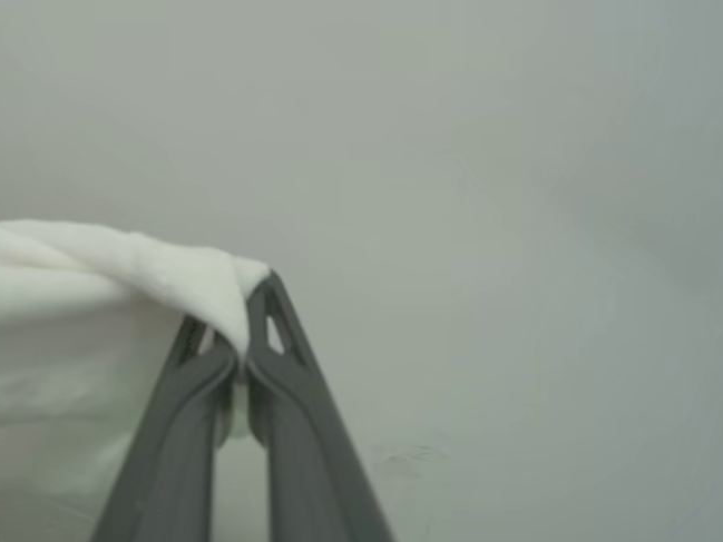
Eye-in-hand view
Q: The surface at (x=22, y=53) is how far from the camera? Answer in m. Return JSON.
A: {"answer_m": 0.446}
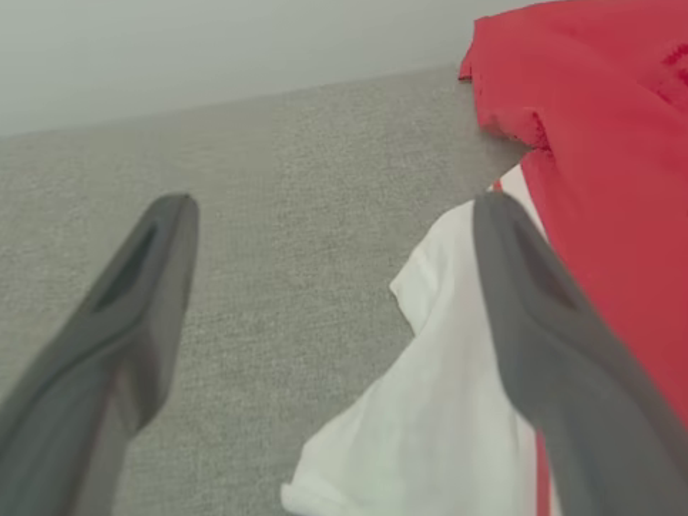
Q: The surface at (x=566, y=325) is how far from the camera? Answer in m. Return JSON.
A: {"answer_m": 0.079}
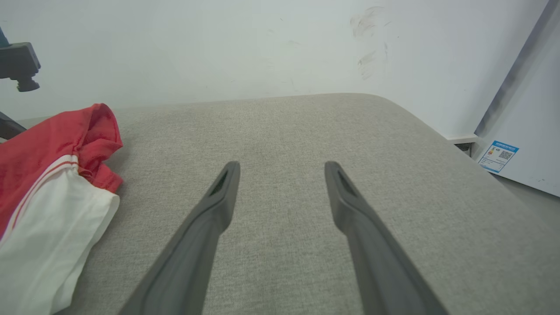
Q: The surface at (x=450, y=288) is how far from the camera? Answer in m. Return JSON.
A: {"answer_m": 0.151}
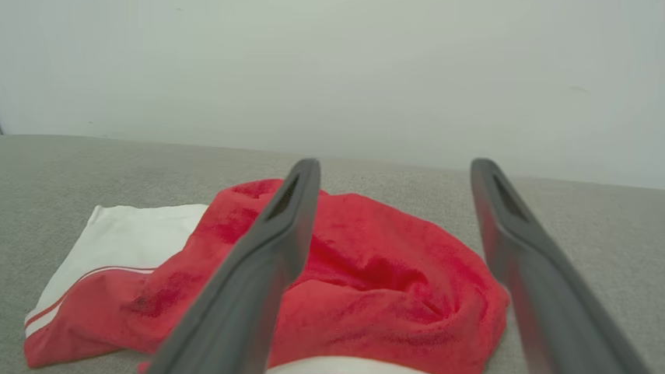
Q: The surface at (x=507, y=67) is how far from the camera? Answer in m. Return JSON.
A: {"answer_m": 0.527}
